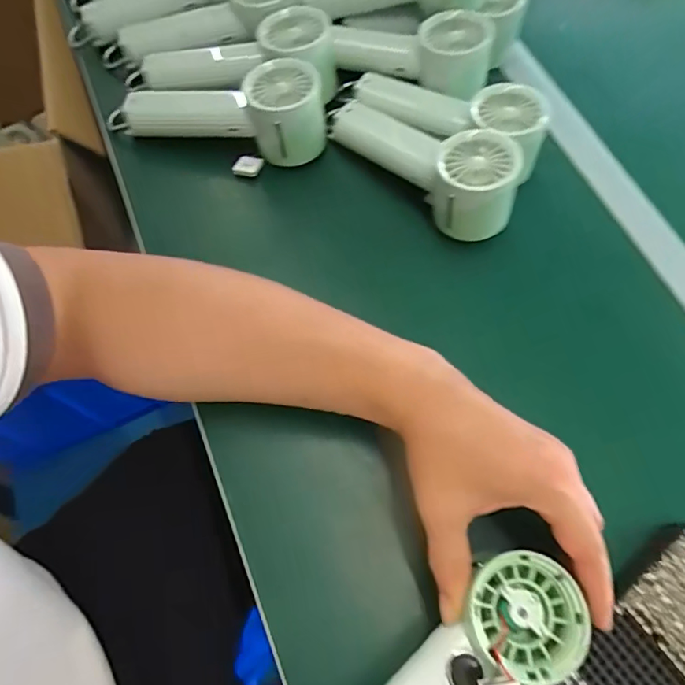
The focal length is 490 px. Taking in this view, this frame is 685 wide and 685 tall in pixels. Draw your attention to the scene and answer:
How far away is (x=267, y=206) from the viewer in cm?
47.6

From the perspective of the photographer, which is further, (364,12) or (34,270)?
(364,12)

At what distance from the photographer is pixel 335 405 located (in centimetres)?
31.0

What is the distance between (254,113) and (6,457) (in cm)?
39.2

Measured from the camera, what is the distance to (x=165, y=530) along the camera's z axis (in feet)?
1.695

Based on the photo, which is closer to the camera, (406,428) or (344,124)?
(406,428)

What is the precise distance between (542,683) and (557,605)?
3.9cm

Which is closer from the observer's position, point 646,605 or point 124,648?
point 646,605

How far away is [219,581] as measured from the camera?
52.1 cm

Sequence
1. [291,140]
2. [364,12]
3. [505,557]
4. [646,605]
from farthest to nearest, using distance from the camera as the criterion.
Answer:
[364,12] → [291,140] → [646,605] → [505,557]

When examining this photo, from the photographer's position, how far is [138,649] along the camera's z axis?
49.1cm

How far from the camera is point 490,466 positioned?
0.839ft

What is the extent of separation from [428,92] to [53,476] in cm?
51.1

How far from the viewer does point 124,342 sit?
30.0cm

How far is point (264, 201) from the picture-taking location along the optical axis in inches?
18.50

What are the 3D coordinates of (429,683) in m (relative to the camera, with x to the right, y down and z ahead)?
(0.047, 0.183, 0.262)

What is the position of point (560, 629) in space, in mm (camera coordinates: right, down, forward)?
(120, 158, 269)

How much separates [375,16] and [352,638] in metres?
0.536

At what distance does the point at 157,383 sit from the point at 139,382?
0.012 meters

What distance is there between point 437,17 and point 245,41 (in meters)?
0.172

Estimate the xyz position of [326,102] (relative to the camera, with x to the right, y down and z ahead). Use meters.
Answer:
(-0.016, -0.231, 0.472)

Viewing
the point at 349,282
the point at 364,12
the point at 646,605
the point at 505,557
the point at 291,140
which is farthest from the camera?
the point at 349,282

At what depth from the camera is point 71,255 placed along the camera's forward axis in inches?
12.66
